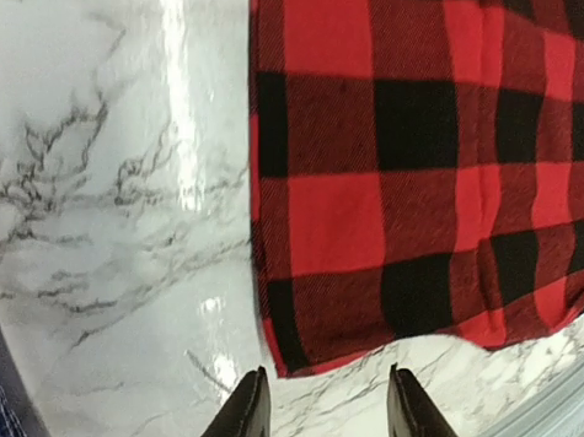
How distant is the plaid shirt at (466, 79) from the gripper fingertips?
a) 27 cm
b) 14 cm
b
